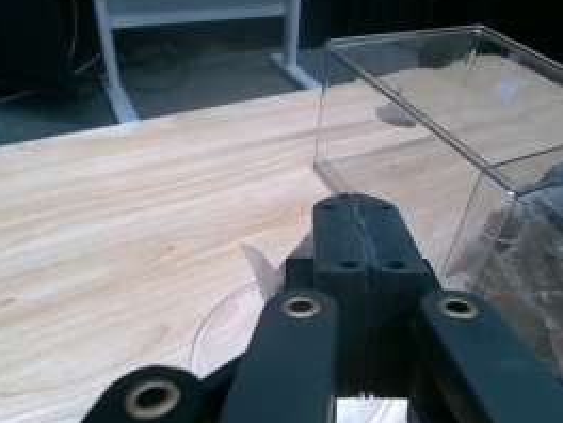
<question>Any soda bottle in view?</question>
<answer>no</answer>
